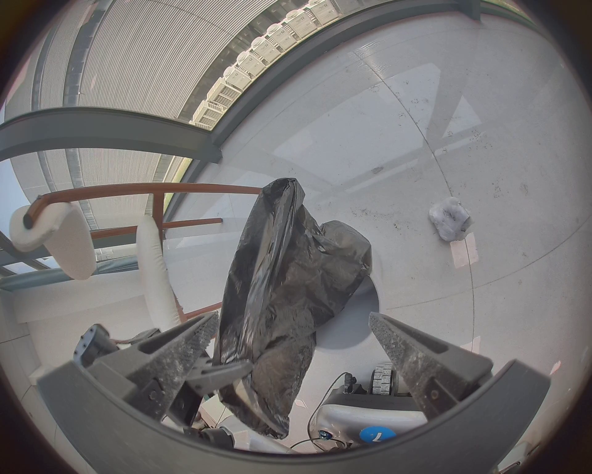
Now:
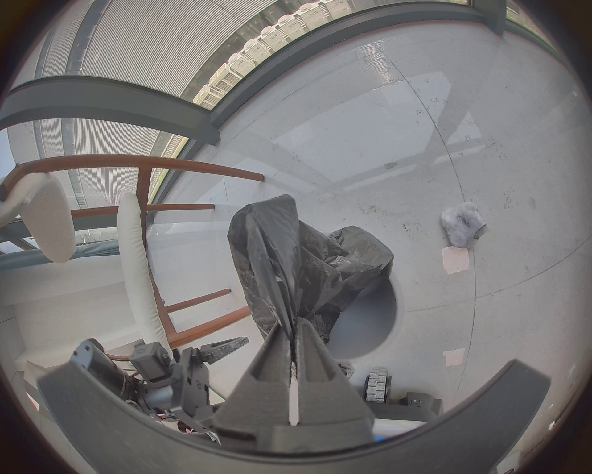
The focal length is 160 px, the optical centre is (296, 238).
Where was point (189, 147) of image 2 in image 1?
[193, 166]
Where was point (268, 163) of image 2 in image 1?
[267, 177]
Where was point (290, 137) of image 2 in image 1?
[285, 151]
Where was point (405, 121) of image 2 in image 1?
[388, 125]
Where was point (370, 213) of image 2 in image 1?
[362, 215]
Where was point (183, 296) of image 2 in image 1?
[198, 305]
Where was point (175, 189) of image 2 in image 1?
[183, 206]
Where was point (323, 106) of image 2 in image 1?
[312, 119]
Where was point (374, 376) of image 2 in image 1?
[379, 370]
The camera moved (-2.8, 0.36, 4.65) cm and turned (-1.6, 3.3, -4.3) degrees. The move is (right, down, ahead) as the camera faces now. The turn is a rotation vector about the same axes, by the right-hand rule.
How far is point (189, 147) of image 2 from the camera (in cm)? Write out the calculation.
Same point in image 1: (193, 166)
Lens distortion: too large to triangulate
Depth ~ 77.1 cm
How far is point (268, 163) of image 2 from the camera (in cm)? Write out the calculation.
Same point in image 1: (267, 177)
Lens distortion: small
With the camera's turn undone = (267, 177) rotated by (1.6, -3.3, 4.3) degrees = (262, 169)
Shift in x = 262 - 268 = -6 px, too small to triangulate
Depth ~ 55.3 cm
